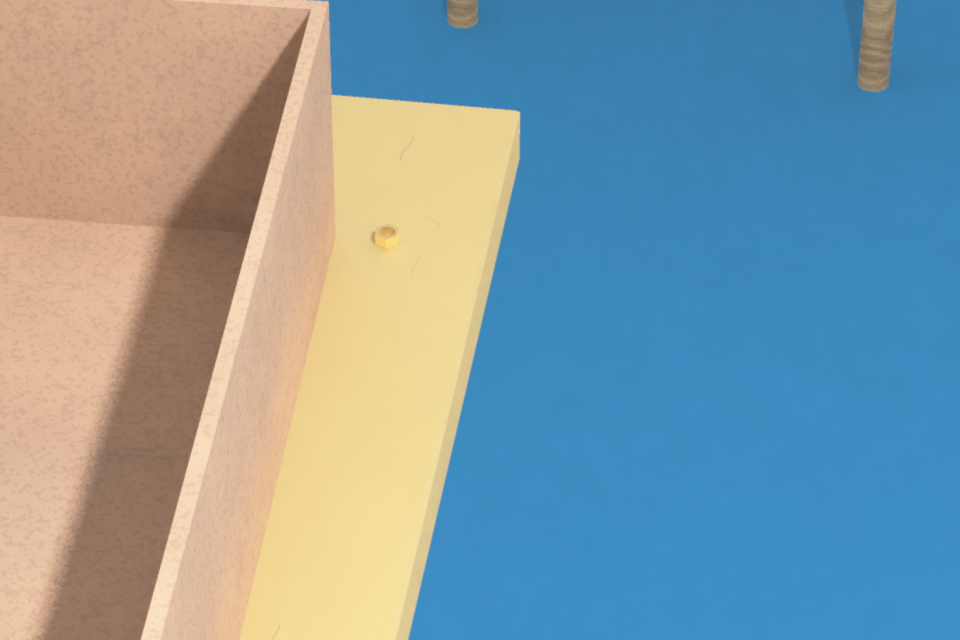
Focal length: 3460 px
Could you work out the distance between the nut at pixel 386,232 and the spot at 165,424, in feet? That's roughly 0.5 feet.
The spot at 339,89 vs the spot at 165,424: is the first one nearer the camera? nope
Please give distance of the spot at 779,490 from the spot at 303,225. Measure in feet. It comes to 4.3 feet.
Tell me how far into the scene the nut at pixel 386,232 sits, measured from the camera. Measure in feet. I'd say 4.9 feet.
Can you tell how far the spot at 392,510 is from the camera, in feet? Roughly 4.4 feet from the viewpoint.
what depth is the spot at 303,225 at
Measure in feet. About 4.5 feet.
